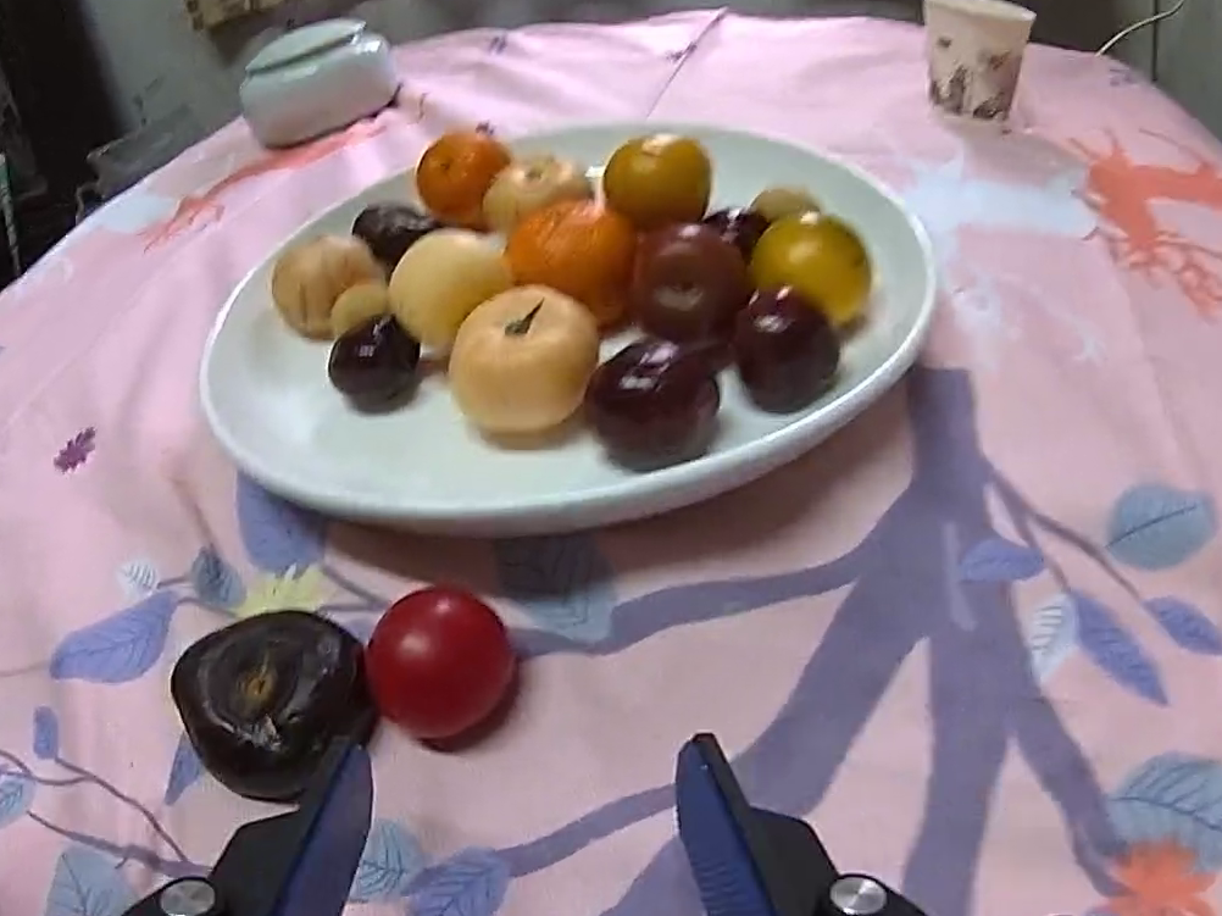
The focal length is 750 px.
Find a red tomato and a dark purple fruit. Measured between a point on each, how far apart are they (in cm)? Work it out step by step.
Red tomato: pixel (442, 661), depth: about 15.5 cm
Dark purple fruit: pixel (271, 701), depth: about 15.7 cm
Difference across the image: about 4.0 cm
Depth difference = 15.7 - 15.5 = 0.2 cm
Distance = sqrt(difference across the image^2 + depth difference^2) = sqrt(4.0^2 + 0.2^2) = 4.0 cm
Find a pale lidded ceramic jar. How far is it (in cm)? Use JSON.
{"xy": [316, 79], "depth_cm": 49.5}
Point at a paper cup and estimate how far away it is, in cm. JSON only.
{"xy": [972, 57], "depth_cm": 30.0}
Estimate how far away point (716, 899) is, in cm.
9.6
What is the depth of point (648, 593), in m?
0.180
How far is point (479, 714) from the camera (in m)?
0.159
